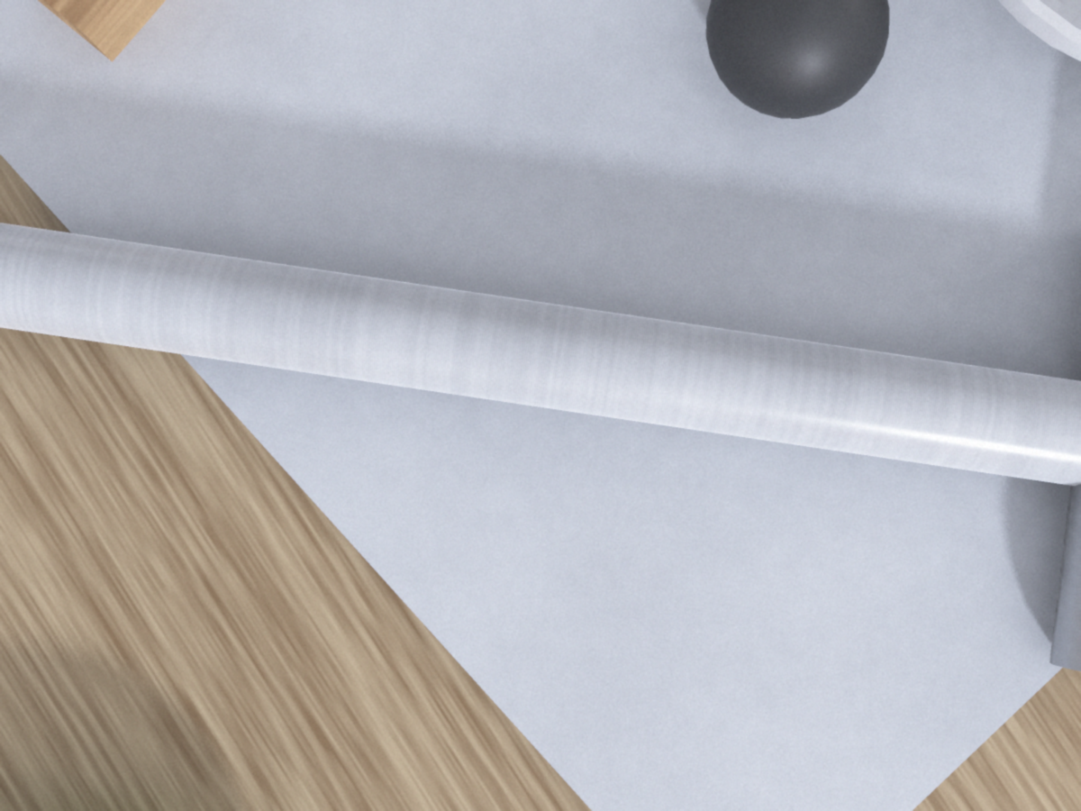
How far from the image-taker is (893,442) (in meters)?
0.306

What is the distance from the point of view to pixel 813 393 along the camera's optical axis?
0.993 ft

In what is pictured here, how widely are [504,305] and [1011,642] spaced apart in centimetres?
14.9

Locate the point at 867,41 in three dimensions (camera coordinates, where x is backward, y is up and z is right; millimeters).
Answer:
(-298, 82, 74)

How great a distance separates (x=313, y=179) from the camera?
0.332 metres

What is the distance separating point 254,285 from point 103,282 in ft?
0.114

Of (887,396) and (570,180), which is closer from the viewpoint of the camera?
(887,396)

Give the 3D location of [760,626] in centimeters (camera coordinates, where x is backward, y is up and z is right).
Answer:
(-32.4, -5.4, 5.4)

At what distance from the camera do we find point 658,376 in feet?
0.995

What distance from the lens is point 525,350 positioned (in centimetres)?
30.4

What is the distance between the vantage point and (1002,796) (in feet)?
1.062

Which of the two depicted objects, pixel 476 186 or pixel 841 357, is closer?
pixel 841 357

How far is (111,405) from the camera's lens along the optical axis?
331 mm

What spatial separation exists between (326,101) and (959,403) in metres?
0.172

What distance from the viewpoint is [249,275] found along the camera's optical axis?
1.008 feet

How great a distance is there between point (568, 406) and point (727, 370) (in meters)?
0.038

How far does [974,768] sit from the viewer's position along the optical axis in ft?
1.064

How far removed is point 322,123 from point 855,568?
0.173m

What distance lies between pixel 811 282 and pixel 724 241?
2.4 cm

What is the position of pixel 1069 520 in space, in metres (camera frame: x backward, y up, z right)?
(-0.313, -0.027, 0.126)
